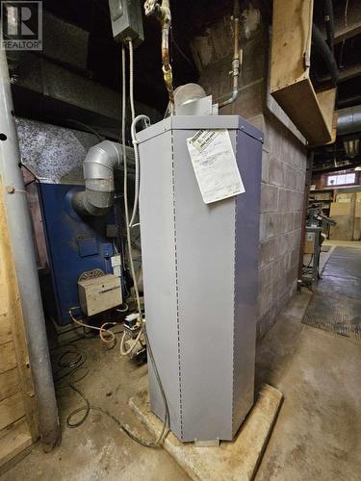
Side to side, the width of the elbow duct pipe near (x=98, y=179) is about 0.18 m.
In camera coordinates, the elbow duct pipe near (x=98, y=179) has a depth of 1.39 m.
